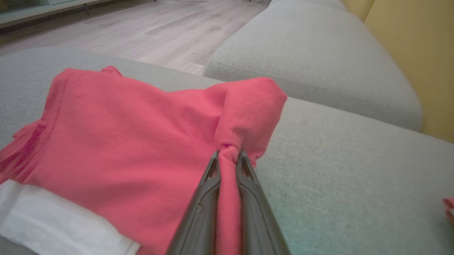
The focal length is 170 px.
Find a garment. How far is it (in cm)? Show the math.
Position in the image: (122, 142)
Edges: (134, 240), (146, 83)
Size in pixels = sqrt((146 - 134)^2 + (240 - 83)^2) = 157 px
Physical size ≈ 10.9 cm
Distance = focal length * physical size / size in pixels = 170 * 10.9 / 157 = 11.8 cm
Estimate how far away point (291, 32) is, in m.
0.536
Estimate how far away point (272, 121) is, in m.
0.109
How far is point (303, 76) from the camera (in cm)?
40.4
